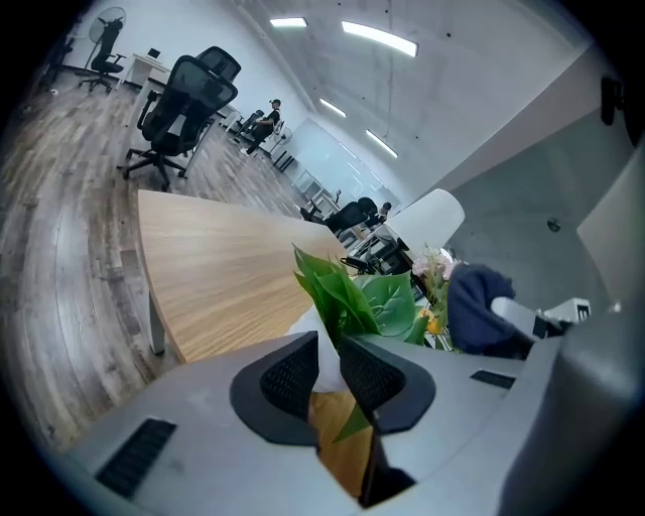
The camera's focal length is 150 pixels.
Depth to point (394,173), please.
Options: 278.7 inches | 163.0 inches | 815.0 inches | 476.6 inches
163.0 inches
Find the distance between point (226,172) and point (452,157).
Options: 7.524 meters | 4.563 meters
4.563 meters
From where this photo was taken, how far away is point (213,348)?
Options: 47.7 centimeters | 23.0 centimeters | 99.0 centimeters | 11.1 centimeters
11.1 centimeters
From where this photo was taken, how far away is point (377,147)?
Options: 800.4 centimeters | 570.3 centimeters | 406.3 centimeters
406.3 centimeters
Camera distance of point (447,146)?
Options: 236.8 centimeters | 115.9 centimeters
236.8 centimeters
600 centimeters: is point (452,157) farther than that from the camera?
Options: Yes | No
No
